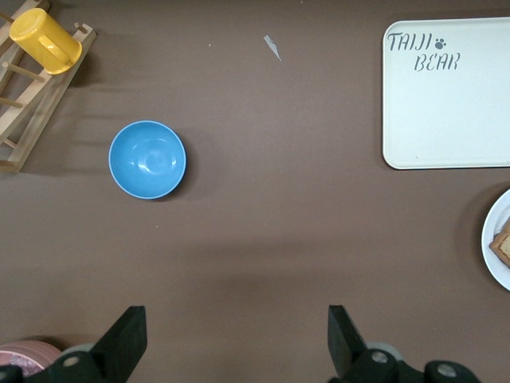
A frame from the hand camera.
Do you know how wide the bowl at pixel (147, 155) is?
A: 13.0 centimetres
B: 27.0 centimetres
A
Give me the depth of the white plate at pixel (447, 83).
A: 105.5 centimetres
B: 198.7 centimetres
C: 56.0 centimetres
D: 29.7 centimetres
C
